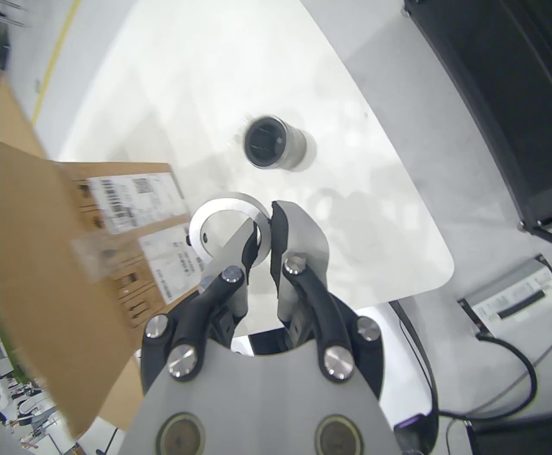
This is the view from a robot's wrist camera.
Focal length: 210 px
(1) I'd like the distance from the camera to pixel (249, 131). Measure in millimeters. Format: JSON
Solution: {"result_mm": 208}
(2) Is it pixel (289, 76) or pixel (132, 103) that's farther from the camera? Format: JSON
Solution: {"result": "pixel (132, 103)"}
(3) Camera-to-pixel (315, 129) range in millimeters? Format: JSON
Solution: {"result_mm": 240}
